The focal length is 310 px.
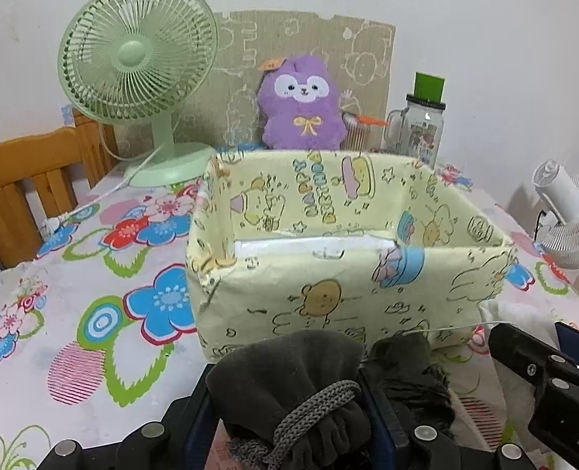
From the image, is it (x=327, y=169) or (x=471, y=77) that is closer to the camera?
(x=327, y=169)

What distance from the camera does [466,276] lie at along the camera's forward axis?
15.5cm

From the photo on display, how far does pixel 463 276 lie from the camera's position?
154 millimetres

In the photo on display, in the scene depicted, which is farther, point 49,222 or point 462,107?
point 462,107

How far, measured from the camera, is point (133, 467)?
50 millimetres

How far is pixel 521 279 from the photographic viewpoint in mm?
285

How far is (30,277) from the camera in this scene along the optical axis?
264 millimetres

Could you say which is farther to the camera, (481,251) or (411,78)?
(411,78)

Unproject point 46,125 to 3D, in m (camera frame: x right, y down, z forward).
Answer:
(-0.526, -0.276, 0.494)

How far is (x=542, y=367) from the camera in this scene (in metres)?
0.084

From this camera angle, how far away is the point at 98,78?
0.303 meters

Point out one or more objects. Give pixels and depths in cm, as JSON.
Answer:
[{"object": "box", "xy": [348, 263], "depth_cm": 13.5}, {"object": "table", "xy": [73, 343], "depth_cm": 19.7}]

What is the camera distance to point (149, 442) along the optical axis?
6.0cm

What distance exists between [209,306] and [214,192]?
0.105 metres

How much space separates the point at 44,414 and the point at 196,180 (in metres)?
0.383

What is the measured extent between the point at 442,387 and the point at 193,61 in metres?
0.425

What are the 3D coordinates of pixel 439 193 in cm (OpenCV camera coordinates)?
(12.5, -4.0, 23.7)

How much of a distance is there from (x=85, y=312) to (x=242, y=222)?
0.168m
